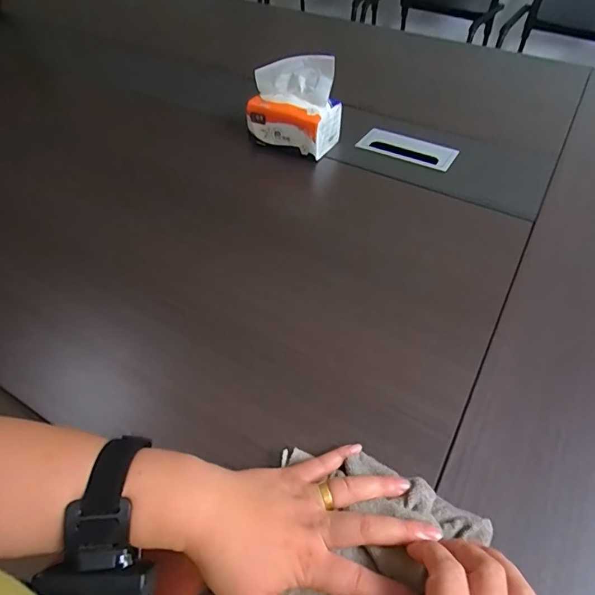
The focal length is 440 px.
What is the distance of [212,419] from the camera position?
1.278 ft

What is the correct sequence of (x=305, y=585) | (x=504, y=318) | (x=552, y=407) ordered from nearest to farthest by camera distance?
(x=305, y=585) < (x=552, y=407) < (x=504, y=318)

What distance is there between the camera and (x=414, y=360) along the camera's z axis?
445 millimetres

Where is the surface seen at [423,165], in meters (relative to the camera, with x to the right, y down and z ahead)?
(0.205, -0.216, 0.714)

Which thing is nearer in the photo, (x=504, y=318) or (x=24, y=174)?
(x=504, y=318)

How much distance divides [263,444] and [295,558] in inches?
4.12

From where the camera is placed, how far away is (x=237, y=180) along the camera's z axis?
2.311ft

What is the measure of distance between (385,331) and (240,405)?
0.584 ft

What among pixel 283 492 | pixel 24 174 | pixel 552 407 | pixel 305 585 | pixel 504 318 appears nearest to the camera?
pixel 305 585

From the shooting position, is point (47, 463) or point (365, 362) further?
point (365, 362)

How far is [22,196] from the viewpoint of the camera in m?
1.206

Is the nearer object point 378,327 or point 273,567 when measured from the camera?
point 273,567

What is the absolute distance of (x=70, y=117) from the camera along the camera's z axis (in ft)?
3.386

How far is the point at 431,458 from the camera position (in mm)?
370

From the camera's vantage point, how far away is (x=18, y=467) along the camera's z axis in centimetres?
26.3

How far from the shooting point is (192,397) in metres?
0.406

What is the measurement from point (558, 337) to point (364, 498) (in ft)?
0.933

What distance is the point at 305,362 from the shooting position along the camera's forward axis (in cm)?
43.3

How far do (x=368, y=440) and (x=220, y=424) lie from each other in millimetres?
130

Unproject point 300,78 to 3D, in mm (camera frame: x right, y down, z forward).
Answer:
(4, -338, 675)

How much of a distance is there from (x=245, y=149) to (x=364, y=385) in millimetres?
472

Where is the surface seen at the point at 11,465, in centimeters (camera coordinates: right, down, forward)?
(-17.1, 10.1, 26.2)

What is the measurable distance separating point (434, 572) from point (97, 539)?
0.201 meters
